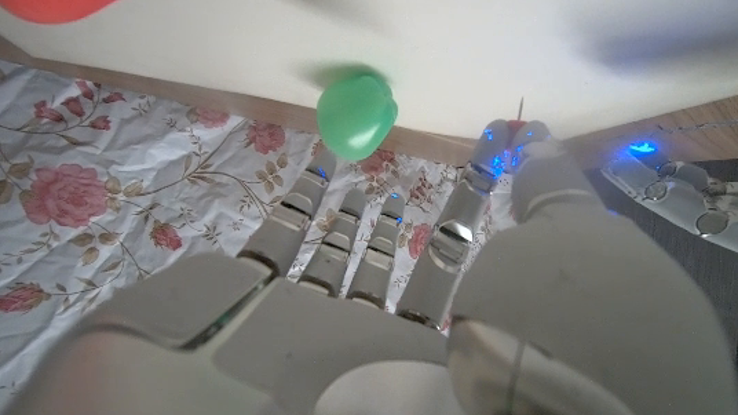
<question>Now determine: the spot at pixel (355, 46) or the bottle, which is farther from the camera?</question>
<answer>This photo doesn't show any bottle.</answer>
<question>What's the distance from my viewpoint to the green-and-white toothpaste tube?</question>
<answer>This photo doesn't show any green-and-white toothpaste tube.</answer>
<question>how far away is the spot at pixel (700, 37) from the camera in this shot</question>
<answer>The depth is 19.2 cm.</answer>
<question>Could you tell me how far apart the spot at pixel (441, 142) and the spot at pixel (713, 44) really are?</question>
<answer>Just about 37.8 cm.</answer>
